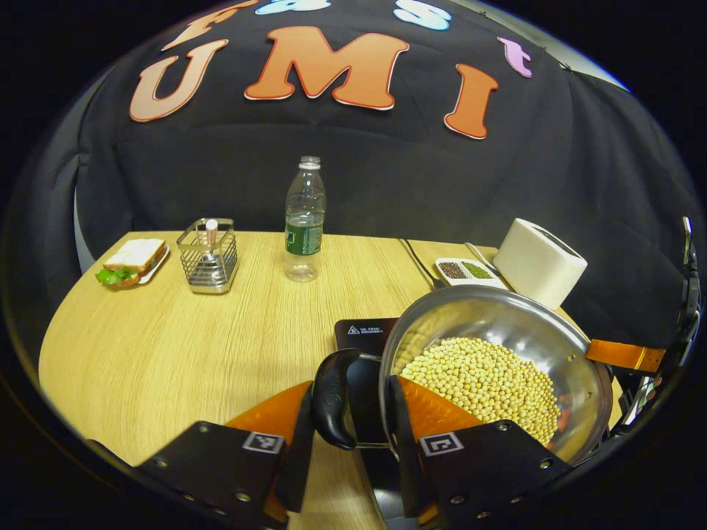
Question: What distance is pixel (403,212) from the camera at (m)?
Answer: 0.678

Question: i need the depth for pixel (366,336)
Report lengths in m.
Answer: 0.254

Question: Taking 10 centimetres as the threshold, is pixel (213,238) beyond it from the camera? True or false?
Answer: true

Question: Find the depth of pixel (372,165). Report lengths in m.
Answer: 0.578

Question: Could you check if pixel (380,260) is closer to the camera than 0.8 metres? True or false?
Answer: true

